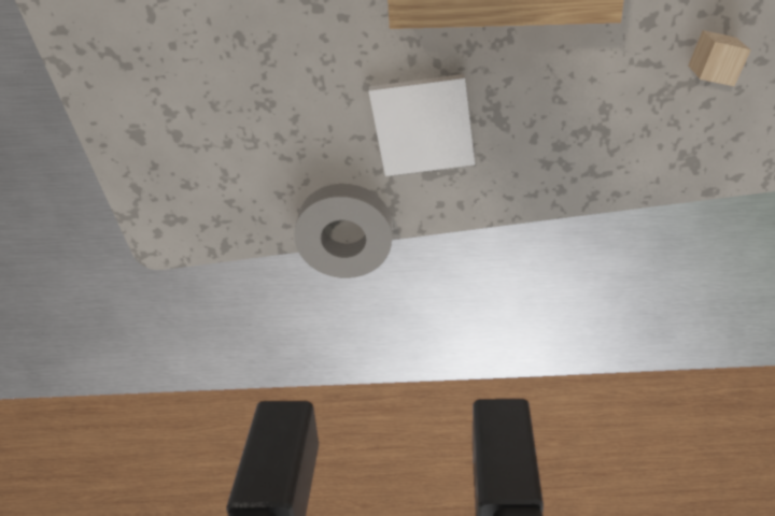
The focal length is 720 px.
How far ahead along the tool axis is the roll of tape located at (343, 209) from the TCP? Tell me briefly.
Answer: The roll of tape: 0.333m.
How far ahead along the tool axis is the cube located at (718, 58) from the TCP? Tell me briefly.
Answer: The cube located at (718, 58): 0.333m.
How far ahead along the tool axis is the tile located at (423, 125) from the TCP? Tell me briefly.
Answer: The tile located at (423, 125): 0.344m.
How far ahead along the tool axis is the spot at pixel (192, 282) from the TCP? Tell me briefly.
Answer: The spot at pixel (192, 282): 0.351m.
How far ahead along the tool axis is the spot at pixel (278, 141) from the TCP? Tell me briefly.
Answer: The spot at pixel (278, 141): 0.350m.
